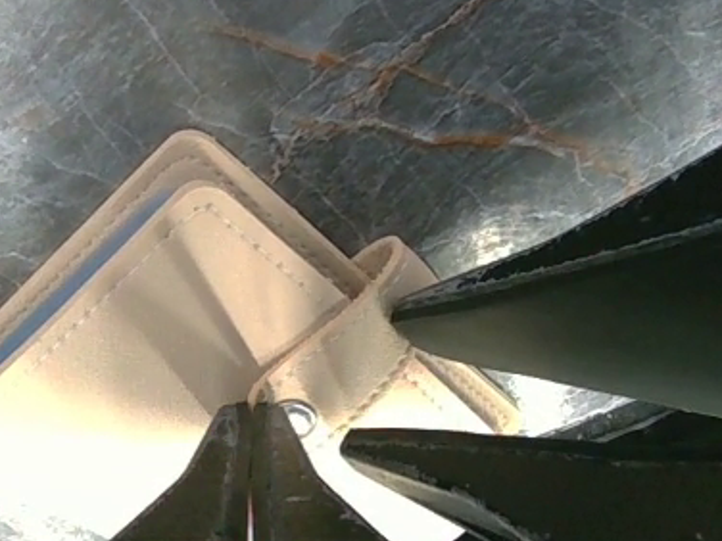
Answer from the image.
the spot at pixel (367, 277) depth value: 153 mm
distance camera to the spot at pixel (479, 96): 144 mm
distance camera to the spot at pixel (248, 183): 139 mm
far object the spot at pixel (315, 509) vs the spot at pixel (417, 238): the spot at pixel (417, 238)
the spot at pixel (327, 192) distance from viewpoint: 147 mm
